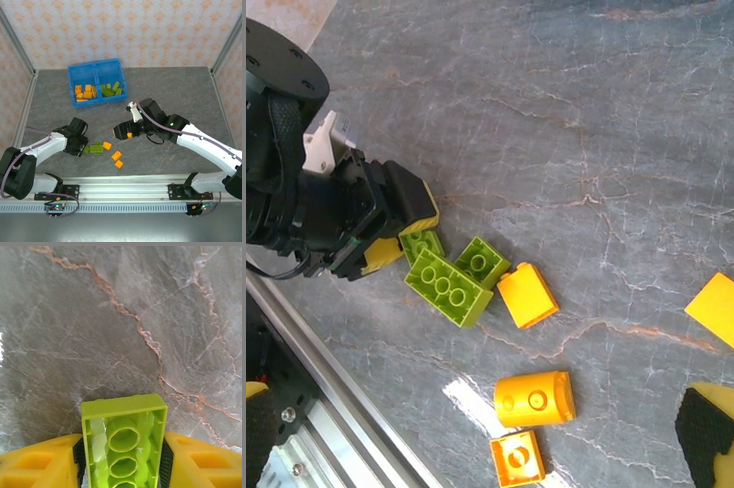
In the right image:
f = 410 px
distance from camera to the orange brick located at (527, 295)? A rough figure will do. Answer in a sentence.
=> The orange brick located at (527, 295) sits 30 centimetres from the camera.
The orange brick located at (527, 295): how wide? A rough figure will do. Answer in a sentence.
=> Width-wise, the orange brick located at (527, 295) comes in at 3 centimetres.
